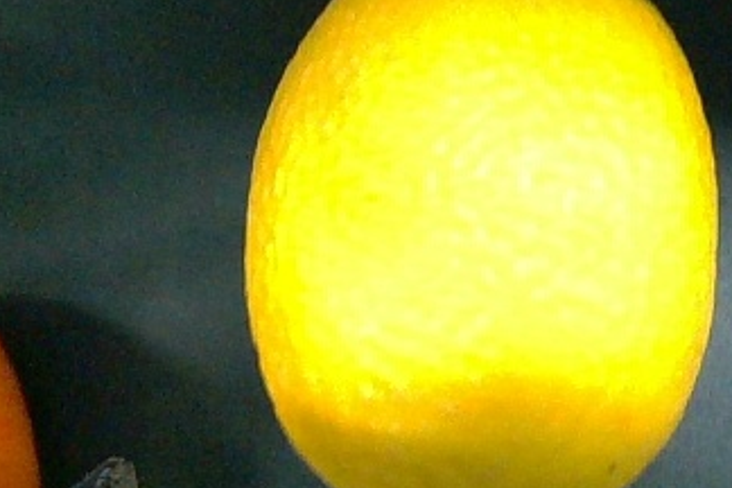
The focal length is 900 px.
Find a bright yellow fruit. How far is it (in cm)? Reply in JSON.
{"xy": [484, 204], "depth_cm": 9.5}
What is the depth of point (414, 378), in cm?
9.7
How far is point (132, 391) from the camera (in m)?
0.158
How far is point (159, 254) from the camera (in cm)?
16.2
